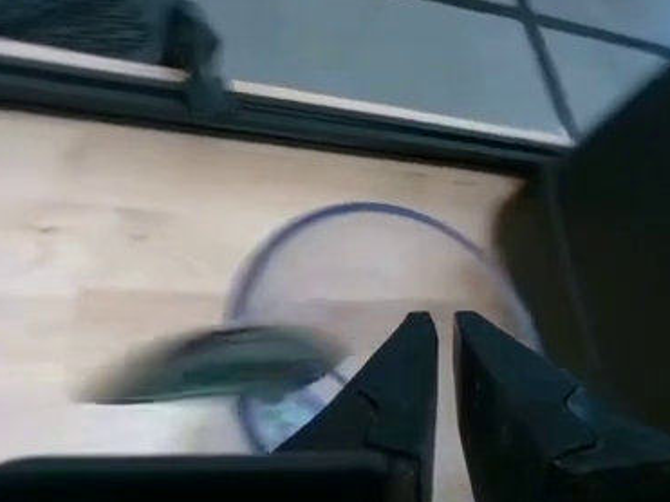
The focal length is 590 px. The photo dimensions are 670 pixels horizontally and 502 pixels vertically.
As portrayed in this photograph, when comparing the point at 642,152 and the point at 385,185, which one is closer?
the point at 642,152

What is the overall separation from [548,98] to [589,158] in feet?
5.693

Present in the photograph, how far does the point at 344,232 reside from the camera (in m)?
0.333

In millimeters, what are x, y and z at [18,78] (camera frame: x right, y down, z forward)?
(-152, -84, 294)

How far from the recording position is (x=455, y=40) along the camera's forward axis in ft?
6.033

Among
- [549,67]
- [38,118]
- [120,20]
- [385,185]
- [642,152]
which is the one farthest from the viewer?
[549,67]

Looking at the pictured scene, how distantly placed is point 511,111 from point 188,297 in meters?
1.673

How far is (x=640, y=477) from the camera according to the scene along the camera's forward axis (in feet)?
0.133

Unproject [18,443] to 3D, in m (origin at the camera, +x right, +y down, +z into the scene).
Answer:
(-0.123, 0.075, 0.242)

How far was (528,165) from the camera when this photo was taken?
1.274 ft

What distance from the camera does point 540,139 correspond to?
15.86 inches

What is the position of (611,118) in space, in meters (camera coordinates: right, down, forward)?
(0.141, -0.068, 0.285)

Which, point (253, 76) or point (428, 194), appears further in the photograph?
point (253, 76)

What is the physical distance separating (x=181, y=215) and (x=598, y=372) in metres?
0.223

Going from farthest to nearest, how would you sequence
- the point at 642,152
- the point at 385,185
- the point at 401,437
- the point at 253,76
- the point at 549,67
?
the point at 549,67
the point at 253,76
the point at 385,185
the point at 642,152
the point at 401,437

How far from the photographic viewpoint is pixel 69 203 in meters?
0.292

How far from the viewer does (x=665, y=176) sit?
0.819 feet

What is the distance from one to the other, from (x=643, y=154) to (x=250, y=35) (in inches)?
56.81

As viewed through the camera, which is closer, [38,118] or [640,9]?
[38,118]

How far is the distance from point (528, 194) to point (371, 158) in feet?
0.323

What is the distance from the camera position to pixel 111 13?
69.3 centimetres

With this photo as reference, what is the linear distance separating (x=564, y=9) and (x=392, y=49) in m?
0.906

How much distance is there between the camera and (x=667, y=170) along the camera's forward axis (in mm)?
249
